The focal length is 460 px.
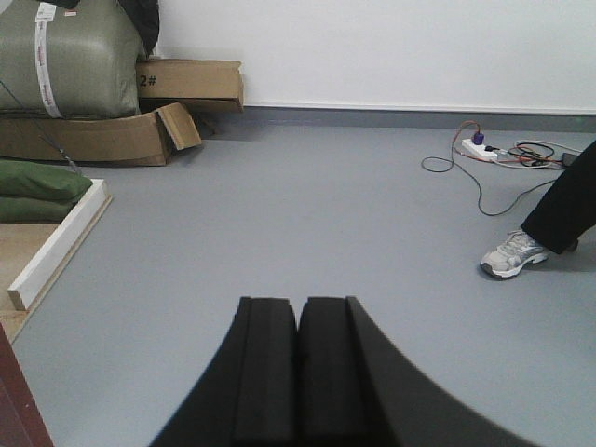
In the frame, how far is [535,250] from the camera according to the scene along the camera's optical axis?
1565mm

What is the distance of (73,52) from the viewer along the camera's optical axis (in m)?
1.937

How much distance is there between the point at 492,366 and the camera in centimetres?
124.8

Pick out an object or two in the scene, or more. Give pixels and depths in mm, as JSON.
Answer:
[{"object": "door", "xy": [14, 400], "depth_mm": 878}, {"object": "green sack", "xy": [71, 56], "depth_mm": 1937}]

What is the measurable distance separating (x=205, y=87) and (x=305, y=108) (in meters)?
0.607

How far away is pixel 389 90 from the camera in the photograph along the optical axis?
100.06 inches

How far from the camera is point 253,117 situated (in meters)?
2.642

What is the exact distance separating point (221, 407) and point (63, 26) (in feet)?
7.405

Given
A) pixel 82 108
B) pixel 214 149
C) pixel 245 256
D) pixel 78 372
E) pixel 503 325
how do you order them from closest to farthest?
pixel 78 372 → pixel 503 325 → pixel 245 256 → pixel 82 108 → pixel 214 149

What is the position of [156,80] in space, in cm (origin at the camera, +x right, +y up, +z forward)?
(-68.2, 62.2, 225.4)

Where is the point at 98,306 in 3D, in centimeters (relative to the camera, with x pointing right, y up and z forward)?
(-60.0, -29.7, 140.2)

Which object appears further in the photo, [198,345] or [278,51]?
[278,51]

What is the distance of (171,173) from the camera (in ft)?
7.006

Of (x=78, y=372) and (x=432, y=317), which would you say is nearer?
(x=78, y=372)

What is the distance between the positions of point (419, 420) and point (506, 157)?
8.177ft

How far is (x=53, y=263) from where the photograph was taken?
1.503 meters

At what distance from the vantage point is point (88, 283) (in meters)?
1.489

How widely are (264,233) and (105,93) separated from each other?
0.924m
